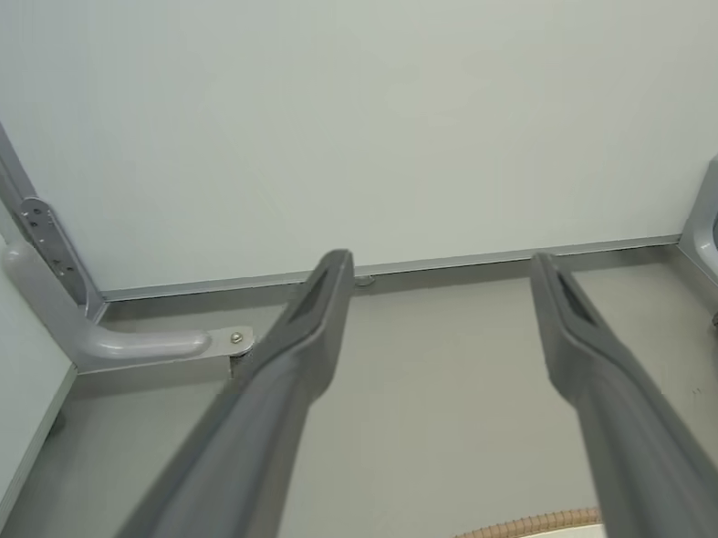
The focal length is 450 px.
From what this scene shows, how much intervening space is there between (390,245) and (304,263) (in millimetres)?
132

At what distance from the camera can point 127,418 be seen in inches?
24.74

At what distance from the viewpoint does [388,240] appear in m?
0.67

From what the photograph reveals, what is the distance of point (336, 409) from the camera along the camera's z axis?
604 millimetres

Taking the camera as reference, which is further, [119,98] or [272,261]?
[272,261]

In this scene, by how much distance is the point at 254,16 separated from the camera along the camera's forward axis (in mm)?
470

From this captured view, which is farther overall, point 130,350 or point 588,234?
point 588,234

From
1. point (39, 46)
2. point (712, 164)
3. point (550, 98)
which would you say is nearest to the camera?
point (39, 46)

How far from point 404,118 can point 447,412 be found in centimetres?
38.2

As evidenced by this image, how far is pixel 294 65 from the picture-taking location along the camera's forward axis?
503 millimetres

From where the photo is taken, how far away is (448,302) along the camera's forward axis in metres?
0.73

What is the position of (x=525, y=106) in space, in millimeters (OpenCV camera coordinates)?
(215, -212, 543)

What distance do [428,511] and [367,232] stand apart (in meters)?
0.36

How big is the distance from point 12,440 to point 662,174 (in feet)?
2.87

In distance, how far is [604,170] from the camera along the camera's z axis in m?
0.61

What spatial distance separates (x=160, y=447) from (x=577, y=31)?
71.9cm

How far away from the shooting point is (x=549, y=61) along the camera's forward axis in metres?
0.51

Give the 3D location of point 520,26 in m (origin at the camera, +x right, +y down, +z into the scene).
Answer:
(0.187, -0.284, 0.481)

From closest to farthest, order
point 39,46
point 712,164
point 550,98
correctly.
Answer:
1. point 39,46
2. point 550,98
3. point 712,164

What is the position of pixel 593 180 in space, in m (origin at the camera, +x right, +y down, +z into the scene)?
(0.351, -0.133, 0.619)

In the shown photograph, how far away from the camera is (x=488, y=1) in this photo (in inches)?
18.26

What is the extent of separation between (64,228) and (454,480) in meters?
0.58

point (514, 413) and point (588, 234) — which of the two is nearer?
point (514, 413)
